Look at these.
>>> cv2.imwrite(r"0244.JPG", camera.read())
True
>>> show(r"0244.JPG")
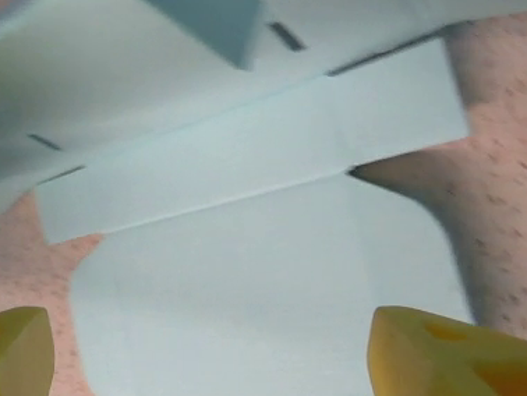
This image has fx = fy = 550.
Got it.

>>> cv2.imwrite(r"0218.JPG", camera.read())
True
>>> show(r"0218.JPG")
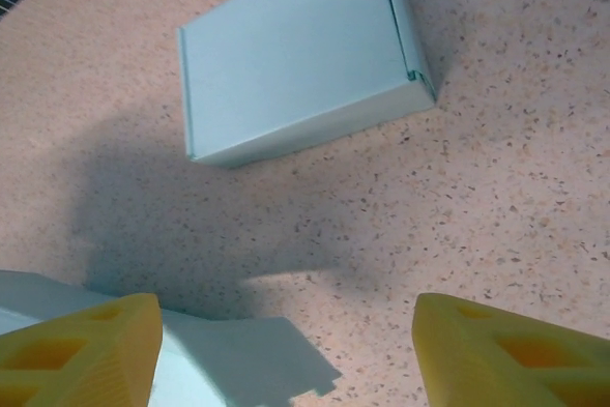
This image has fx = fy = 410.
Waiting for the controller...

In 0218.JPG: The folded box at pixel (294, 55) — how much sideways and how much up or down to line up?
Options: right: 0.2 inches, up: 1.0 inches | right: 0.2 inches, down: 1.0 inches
right: 0.2 inches, up: 1.0 inches
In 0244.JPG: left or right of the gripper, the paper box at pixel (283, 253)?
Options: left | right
right
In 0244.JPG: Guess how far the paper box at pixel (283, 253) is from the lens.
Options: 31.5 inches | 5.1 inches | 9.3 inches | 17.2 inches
9.3 inches
